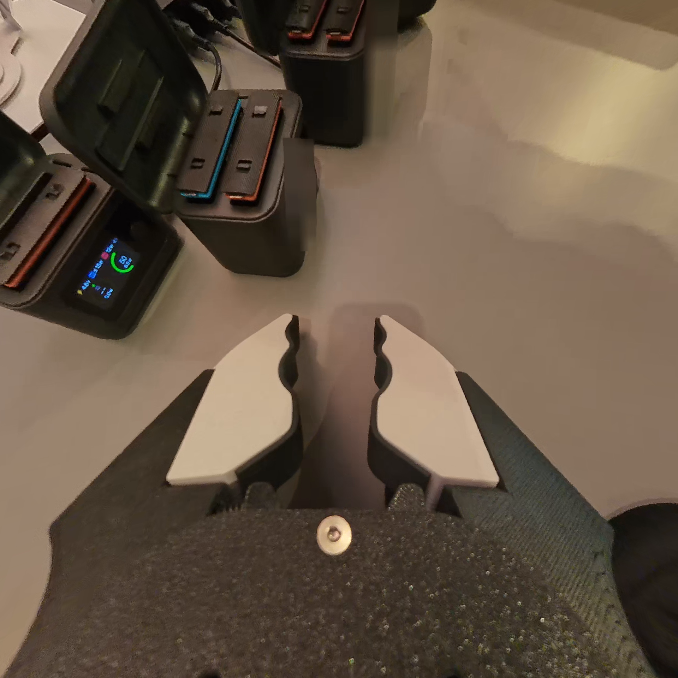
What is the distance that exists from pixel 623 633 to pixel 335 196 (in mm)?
193

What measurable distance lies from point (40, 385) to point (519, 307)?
0.26 meters

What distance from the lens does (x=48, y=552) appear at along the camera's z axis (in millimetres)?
130

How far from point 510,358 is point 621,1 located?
0.28 metres

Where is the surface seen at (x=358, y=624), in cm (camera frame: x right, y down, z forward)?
(0.3, 4.0, 4.0)

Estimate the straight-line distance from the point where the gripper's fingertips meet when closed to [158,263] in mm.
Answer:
107

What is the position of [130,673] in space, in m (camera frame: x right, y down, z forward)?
(-0.026, 0.042, 0.036)

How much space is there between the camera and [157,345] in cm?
15.7

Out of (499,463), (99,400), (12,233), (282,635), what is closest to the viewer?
(282,635)

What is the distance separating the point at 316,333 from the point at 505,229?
4.75 inches

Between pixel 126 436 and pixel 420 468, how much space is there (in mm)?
150

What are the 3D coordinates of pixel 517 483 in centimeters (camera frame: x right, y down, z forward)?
(3.9, 3.1, 6.2)

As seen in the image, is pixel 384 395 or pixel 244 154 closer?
pixel 384 395

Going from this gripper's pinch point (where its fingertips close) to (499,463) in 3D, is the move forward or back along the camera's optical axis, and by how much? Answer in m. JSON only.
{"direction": "back", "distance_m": 0.078}

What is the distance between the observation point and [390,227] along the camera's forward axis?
6.54 inches

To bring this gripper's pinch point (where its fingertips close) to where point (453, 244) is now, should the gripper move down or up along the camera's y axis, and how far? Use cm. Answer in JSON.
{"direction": "up", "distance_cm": 4.4}

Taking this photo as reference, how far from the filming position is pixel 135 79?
115mm

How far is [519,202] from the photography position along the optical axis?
0.534ft

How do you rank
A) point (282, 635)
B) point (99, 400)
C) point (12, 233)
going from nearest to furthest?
1. point (282, 635)
2. point (12, 233)
3. point (99, 400)

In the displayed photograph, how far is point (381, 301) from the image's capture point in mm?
153

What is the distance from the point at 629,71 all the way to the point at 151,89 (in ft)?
0.92

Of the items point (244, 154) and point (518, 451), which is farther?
point (244, 154)

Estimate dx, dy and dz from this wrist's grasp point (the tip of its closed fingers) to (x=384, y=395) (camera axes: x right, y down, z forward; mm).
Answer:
(14, 26, -60)

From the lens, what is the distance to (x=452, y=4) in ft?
0.71

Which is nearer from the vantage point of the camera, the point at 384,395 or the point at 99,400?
the point at 384,395

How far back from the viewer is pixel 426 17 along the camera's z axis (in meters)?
0.22

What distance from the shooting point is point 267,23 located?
0.14 metres
